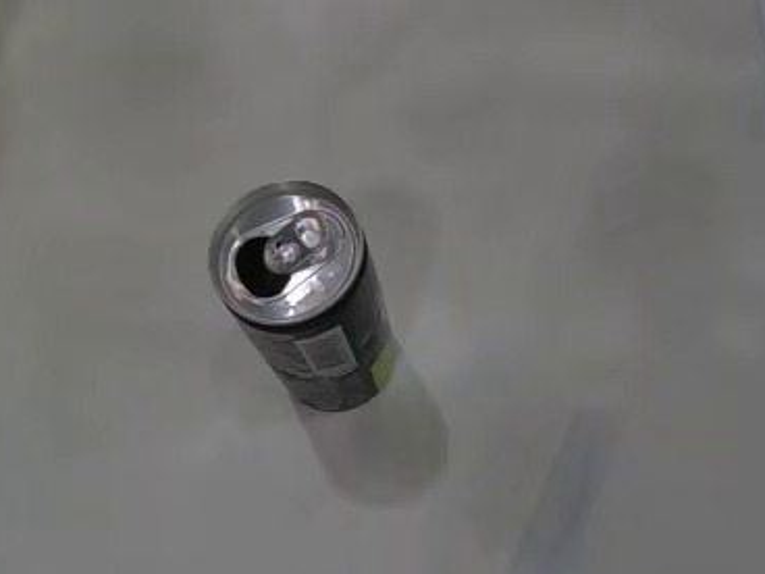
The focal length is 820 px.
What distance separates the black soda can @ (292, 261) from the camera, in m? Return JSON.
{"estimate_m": 0.268}
